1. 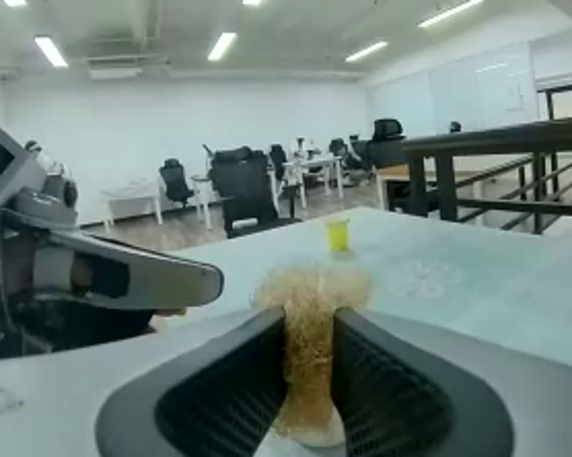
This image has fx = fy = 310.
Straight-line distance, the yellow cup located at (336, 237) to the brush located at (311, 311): 73 cm.
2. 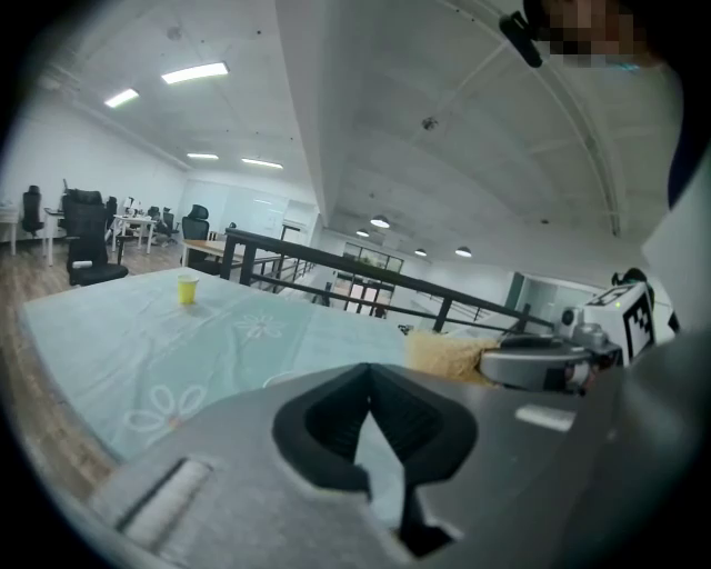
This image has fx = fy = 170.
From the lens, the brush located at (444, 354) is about 13 cm away.
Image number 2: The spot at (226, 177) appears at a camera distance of 421 cm.
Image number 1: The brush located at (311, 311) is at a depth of 11 cm.
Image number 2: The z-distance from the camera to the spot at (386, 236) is 640 cm.
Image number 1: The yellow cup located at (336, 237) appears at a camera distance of 83 cm.
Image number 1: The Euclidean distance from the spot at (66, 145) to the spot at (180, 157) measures 227 cm.
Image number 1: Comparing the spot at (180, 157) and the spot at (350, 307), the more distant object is the spot at (180, 157).
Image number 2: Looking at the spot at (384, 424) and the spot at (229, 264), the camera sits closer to the spot at (384, 424).
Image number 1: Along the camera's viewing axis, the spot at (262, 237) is 105 cm out.
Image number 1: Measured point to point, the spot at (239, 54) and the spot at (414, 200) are 613 cm apart.
